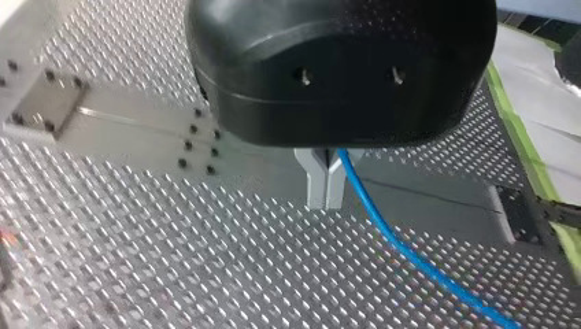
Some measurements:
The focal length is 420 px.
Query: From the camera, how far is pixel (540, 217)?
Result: Pixel (540, 217) sits about 62 cm away.
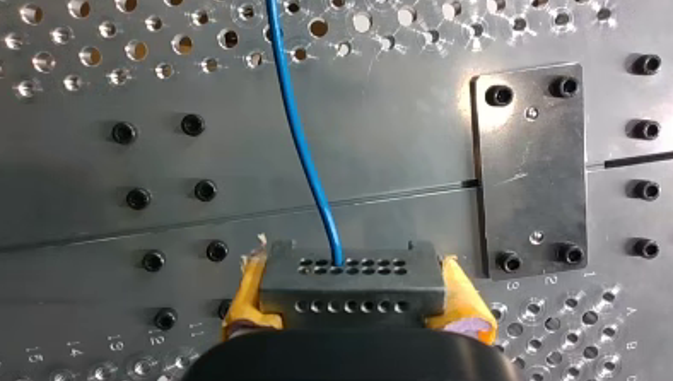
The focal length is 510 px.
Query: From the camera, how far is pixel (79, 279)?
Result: Pixel (79, 279) sits about 25 cm away.
